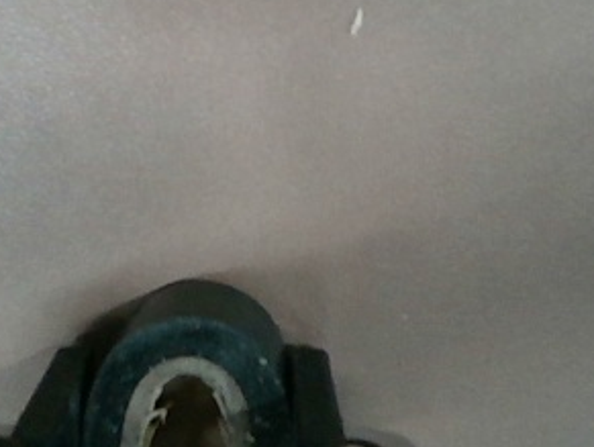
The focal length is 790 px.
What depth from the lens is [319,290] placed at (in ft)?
0.513

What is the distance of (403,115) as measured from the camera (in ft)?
0.484

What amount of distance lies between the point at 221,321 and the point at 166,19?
55 millimetres

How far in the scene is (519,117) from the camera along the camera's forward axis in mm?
149

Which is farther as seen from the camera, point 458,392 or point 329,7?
point 458,392

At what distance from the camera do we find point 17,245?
150 millimetres

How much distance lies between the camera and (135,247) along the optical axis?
152mm

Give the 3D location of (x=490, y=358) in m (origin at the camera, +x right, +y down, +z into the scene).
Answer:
(0.038, 0.026, 0.162)

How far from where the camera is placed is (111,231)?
151mm

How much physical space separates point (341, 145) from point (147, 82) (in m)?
0.038

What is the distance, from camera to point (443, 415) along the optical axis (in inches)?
6.51

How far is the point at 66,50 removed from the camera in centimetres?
14.0

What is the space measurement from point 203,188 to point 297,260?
0.075 feet

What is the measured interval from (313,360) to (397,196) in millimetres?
36

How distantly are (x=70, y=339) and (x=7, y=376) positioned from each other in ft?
0.050

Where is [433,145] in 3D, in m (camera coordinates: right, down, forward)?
(0.025, -0.015, 0.149)

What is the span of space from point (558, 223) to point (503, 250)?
0.011m

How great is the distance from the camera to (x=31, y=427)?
0.130m

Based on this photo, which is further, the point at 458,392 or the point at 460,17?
the point at 458,392

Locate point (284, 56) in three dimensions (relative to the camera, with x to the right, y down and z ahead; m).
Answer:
(-0.002, -0.031, 0.143)
